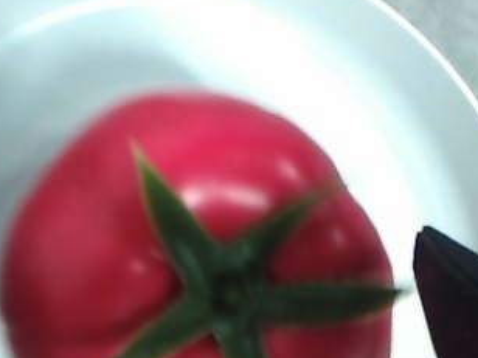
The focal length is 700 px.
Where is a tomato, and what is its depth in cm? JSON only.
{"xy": [197, 293], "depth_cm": 11.5}
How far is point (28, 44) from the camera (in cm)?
18.4
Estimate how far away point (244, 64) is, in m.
0.196
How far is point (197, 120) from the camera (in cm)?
13.4
